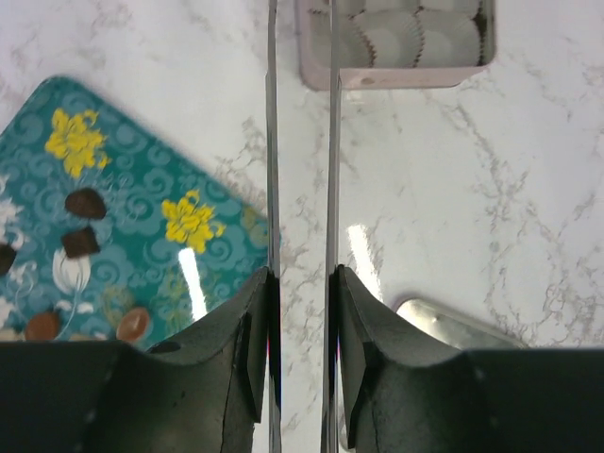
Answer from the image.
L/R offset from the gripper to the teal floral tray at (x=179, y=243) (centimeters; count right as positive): -12.5
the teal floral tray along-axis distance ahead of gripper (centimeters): 14.2
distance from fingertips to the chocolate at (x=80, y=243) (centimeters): 28.5
